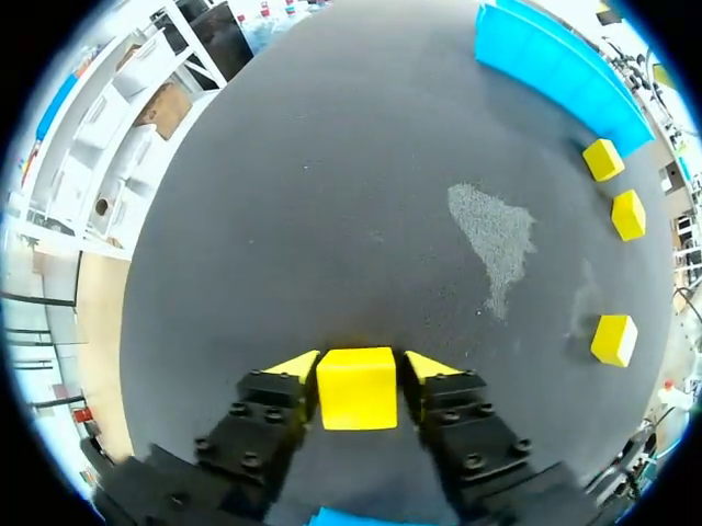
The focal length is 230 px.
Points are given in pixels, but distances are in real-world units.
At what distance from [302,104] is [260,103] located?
38 mm

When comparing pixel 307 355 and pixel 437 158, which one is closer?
pixel 307 355

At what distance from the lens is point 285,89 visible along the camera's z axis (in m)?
0.13

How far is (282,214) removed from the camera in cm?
11.9

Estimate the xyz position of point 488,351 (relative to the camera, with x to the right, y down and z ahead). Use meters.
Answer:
(0.068, 0.045, 0.105)

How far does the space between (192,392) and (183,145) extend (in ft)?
0.64

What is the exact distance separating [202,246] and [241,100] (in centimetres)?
12.7

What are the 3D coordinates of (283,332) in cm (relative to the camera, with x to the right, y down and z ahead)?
(-4.0, 3.3, 11.1)

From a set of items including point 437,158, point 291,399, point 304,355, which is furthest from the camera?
point 437,158

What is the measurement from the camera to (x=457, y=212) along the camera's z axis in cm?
11.5

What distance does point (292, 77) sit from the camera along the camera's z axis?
136mm

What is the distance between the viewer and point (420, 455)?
0.320 feet

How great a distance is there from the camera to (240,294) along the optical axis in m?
0.12

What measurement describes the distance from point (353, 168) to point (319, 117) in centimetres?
4.9

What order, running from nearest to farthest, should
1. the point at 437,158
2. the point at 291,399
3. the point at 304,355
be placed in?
the point at 291,399, the point at 304,355, the point at 437,158

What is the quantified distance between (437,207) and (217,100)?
0.699 ft

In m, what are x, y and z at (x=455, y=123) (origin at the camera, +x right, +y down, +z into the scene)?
(0.063, -0.096, 0.123)

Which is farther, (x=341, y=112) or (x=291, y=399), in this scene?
(x=341, y=112)

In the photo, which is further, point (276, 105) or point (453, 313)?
point (276, 105)

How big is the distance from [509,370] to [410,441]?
6.8 cm

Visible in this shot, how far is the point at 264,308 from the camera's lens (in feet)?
0.37

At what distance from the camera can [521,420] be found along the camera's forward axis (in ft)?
0.32

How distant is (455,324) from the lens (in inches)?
4.24
